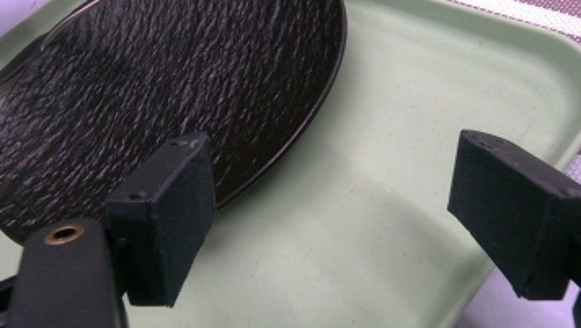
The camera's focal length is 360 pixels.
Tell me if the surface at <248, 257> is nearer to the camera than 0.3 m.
Yes

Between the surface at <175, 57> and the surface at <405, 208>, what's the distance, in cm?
15.8 cm

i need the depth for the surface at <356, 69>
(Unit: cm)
17.6 cm

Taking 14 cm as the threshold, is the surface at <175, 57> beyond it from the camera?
Yes

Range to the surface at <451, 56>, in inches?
6.4 in

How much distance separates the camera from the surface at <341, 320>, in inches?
4.7 in

